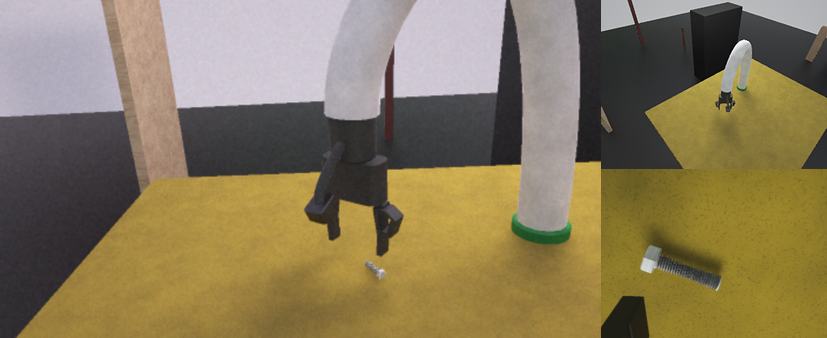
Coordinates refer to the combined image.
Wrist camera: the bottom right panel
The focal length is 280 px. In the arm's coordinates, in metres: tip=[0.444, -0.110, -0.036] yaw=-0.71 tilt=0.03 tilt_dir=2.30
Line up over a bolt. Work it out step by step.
Bolt: pixel (664, 264)
Spot straight below the gripper: (746, 270)
Offset right in the image ≈ -0.039 m
Offset up in the image ≈ 0.007 m
Image right, in the arm's axes = (cos(yaw), sin(yaw)) = (cos(-0.71), sin(-0.71)) = (0.758, -0.652)
Image up, in the arm's axes = (-sin(yaw), cos(yaw)) = (0.652, 0.758)
Move = offset right × image right + offset up × image up = -0.039 × (0.758, -0.652) + 0.007 × (0.652, 0.758) = (-0.025, 0.031) m
Target = tip + move = (0.444, -0.110) + (-0.025, 0.031) = (0.419, -0.079) m
Distance to move = √((-0.025)² + 0.031²) = 0.040 m
Already lined up (within 0.02 m)? 0.040 ≥ 0.02, so no
